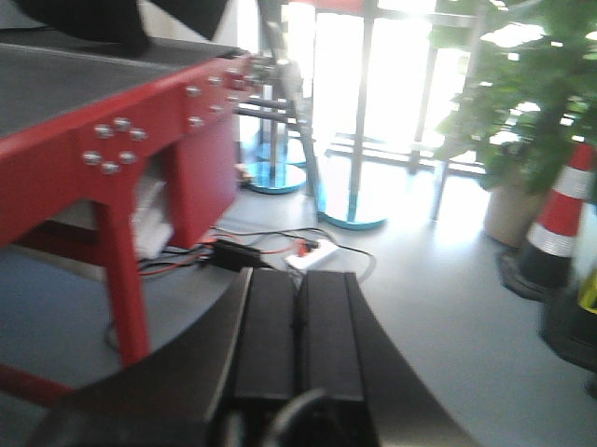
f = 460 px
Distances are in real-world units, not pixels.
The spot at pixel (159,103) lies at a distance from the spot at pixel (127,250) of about 0.8 ft.
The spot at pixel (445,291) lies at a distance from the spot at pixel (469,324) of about 0.5 ft.
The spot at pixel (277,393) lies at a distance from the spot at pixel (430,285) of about 5.3 ft.
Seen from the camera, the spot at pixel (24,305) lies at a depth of 4.8 ft.
